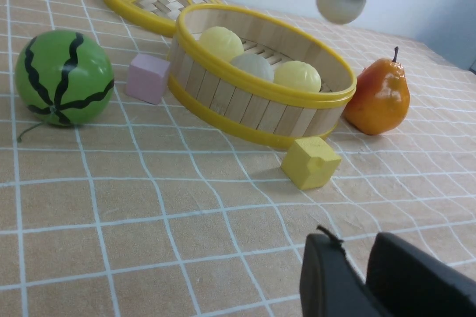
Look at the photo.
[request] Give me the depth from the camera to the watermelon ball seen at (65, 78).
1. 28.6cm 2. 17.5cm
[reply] 1.
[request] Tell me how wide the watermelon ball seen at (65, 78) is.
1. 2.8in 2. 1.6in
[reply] 1.
